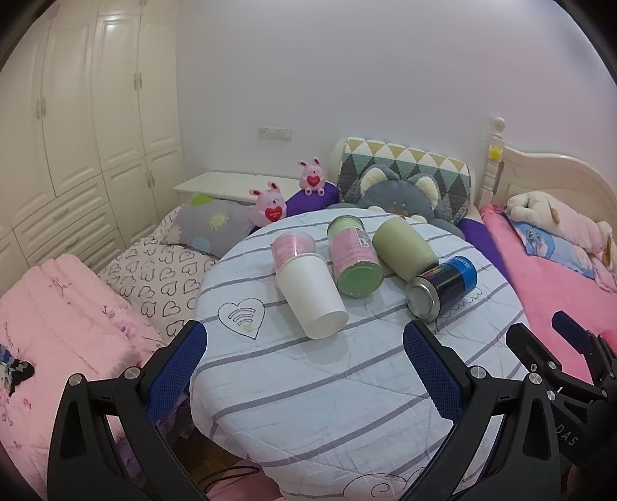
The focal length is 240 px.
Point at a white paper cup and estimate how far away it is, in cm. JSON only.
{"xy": [305, 282], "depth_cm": 26.5}
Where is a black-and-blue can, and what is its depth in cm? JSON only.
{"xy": [440, 288], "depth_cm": 25.5}
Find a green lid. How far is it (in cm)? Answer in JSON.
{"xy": [361, 279], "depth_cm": 30.4}
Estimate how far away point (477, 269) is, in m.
0.37
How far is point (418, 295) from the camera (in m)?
0.28
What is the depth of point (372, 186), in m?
0.97
